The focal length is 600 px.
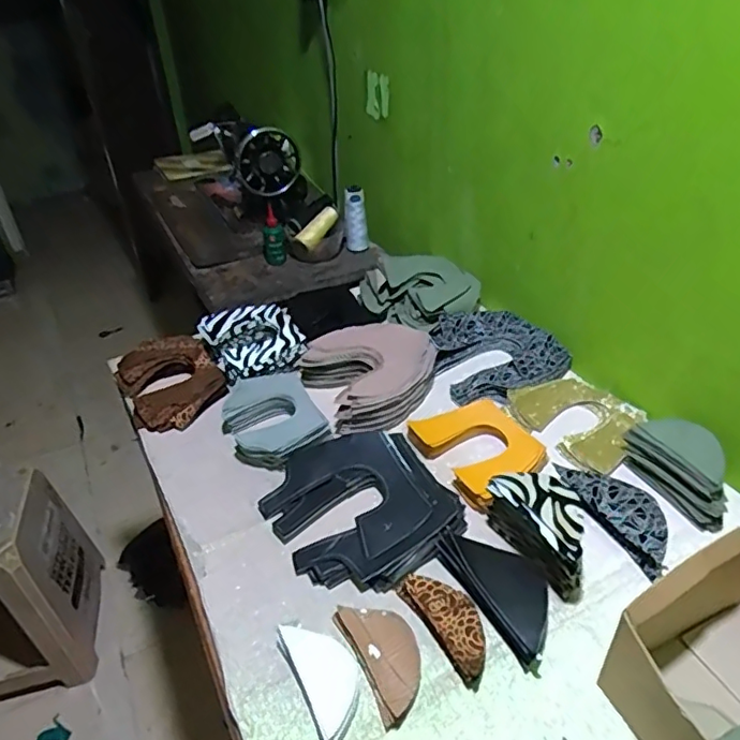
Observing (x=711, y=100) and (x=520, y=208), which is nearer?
(x=711, y=100)

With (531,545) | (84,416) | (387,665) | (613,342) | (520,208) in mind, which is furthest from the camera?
(84,416)

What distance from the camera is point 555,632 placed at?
0.59 m

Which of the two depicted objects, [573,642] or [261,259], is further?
[261,259]

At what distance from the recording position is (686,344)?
2.304 feet

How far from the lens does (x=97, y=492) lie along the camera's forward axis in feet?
5.52

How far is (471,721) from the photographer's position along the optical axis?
526 mm

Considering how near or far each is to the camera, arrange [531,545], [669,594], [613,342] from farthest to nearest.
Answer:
[613,342] → [531,545] → [669,594]

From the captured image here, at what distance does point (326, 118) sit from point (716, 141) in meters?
0.93

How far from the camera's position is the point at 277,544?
684mm

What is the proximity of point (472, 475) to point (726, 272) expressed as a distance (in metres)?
0.35

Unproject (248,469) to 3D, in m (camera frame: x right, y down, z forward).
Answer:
(-0.155, 0.127, 0.770)

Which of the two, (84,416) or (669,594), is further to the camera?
(84,416)

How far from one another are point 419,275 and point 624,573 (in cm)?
56.3

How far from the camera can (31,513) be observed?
3.910 feet

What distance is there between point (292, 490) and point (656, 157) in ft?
1.85

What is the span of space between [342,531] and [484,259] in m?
0.56

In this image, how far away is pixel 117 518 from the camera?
163.6cm

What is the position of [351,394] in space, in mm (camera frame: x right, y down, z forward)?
(-25, 32, 803)

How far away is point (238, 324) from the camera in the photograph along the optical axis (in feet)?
3.12

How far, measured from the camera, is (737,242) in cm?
62.0

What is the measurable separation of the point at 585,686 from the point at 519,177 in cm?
66.3

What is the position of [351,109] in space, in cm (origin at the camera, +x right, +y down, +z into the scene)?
(-3.8, -52.9, 122.8)
